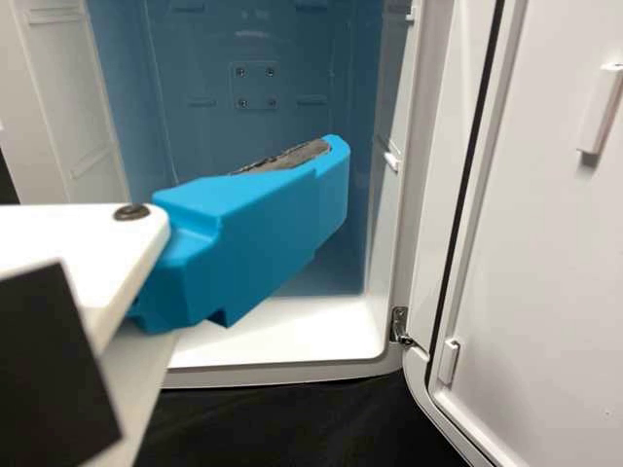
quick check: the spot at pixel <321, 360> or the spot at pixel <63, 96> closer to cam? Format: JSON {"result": "spot at pixel <63, 96>"}
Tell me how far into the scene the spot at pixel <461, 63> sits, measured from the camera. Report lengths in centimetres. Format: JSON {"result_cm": 22.3}
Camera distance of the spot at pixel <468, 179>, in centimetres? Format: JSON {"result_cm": 23.4}
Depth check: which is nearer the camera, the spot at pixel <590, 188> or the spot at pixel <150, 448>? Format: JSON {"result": "spot at pixel <590, 188>"}
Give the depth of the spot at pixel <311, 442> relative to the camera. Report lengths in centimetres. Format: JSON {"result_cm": 31.0}
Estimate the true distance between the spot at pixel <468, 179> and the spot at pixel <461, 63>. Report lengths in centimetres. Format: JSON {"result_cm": 6.0}
